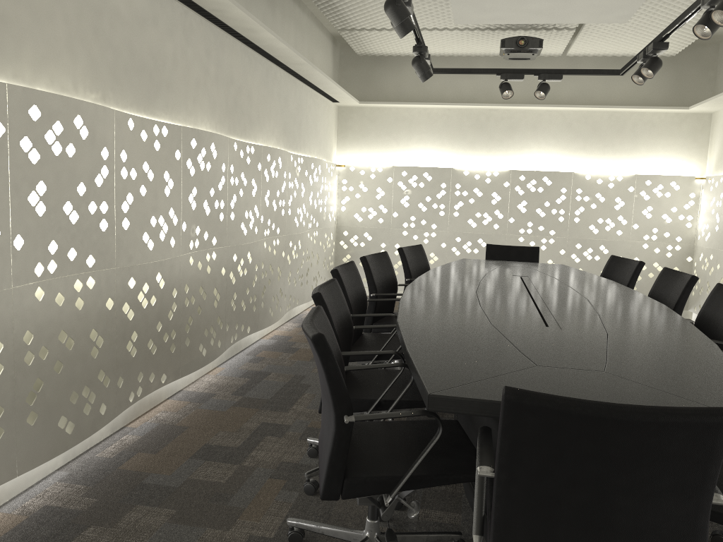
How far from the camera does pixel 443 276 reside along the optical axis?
3.60 metres

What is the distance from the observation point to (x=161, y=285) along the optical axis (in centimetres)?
315

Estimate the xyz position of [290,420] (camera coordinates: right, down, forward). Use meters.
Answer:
(-0.35, 0.73, 3.05)

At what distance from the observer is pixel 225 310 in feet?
12.6

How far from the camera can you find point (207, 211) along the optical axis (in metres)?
3.64

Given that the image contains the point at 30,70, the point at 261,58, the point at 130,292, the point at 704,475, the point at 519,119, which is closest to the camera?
the point at 704,475

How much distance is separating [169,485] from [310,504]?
0.55 m

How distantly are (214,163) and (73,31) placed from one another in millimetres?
1225

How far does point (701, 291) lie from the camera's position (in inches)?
230

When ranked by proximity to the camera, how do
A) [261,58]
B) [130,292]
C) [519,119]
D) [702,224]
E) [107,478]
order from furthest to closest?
[519,119] > [702,224] > [261,58] > [130,292] > [107,478]

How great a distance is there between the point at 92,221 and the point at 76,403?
708 millimetres

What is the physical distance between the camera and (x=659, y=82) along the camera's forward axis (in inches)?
240

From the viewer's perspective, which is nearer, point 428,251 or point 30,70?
point 30,70

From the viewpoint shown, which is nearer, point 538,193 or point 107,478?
point 107,478

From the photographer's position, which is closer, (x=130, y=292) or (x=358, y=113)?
(x=130, y=292)

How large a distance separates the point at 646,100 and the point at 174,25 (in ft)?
15.8

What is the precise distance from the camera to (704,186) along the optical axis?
5.95 metres

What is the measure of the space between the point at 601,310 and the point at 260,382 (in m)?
1.92

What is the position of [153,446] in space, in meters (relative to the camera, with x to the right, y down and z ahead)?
(-0.89, 0.75, 2.68)

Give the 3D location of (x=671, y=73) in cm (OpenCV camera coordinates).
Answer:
(301, -191, 607)

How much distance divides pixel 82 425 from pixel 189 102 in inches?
68.7

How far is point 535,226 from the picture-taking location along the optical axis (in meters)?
6.34

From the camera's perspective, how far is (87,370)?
8.12 feet
